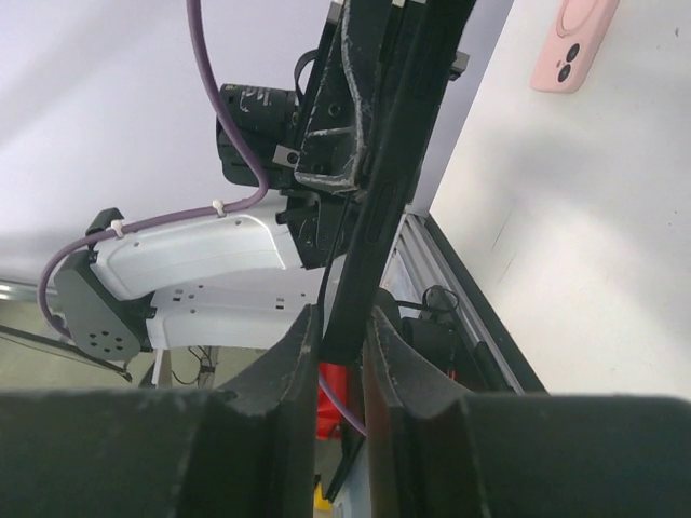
Depth comparison of the spot at pixel (612, 190) and the spot at pixel (35, 245): the farther is the spot at pixel (35, 245).
Between the spot at pixel (174, 125) and the spot at pixel (376, 314), the more distant from the lens is the spot at pixel (174, 125).
As the crow flies, the spot at pixel (376, 314) to the spot at pixel (612, 190) is 28 centimeters.
The spot at pixel (336, 445) is at a depth of 78 centimeters.
